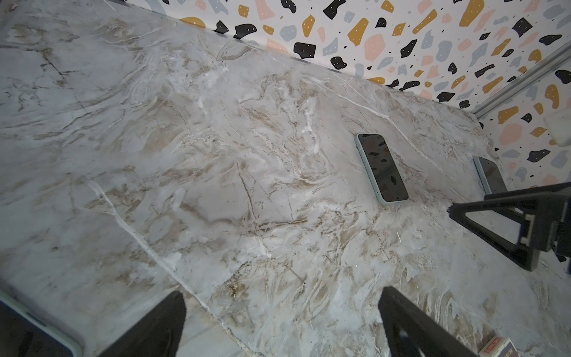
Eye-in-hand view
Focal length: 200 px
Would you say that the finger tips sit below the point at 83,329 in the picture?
No.
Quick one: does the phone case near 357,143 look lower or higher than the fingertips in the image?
Higher.
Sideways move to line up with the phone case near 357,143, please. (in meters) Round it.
Right: 0.16 m.
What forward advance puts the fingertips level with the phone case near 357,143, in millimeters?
Around 351 mm.
